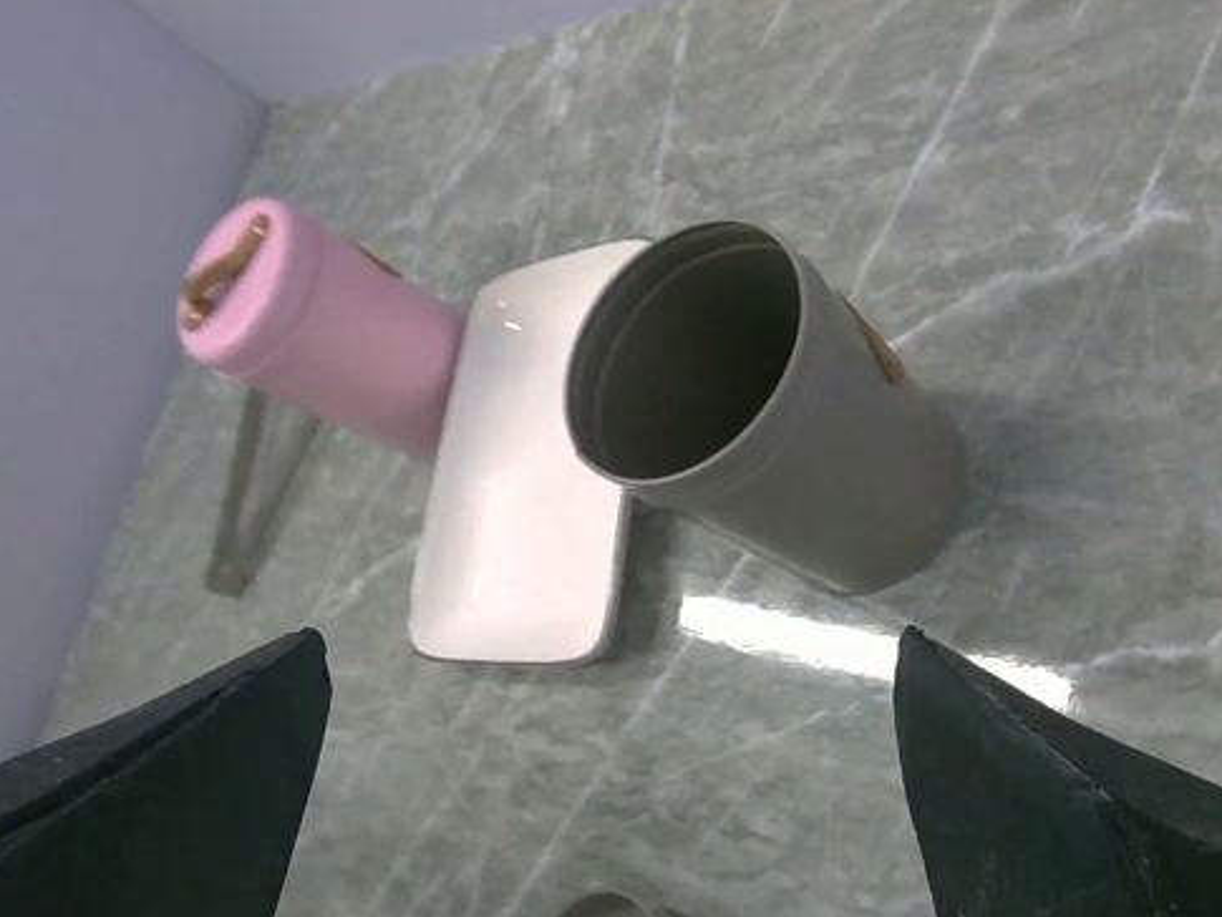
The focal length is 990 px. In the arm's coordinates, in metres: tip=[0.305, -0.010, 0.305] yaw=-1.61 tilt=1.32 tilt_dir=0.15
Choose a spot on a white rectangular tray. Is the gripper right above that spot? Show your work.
White rectangular tray: at (537, 474)
Going straight down, the gripper lands at: (1093, 820)
Gap right in the image ≈ -0.273 m
Gap up in the image ≈ 0.210 m
Image right, in the arm's axes = (cos(yaw), sin(yaw)) = (cos(-1.61), sin(-1.61)) = (-0.039, -0.999)
Image up, in the arm's axes = (-sin(yaw), cos(yaw)) = (0.999, -0.039)
Move = gap right × image right + gap up × image up = -0.273 × (-0.039, -0.999) + 0.210 × (0.999, -0.039) = (0.220, 0.265) m
Goal = tip + move = (0.305, -0.010) + (0.220, 0.265) = (0.525, 0.255) m
Distance to move = √(0.220² + 0.265²) = 0.344 m
Lined up (within 0.02 m)? 0.344 ≥ 0.02, so no
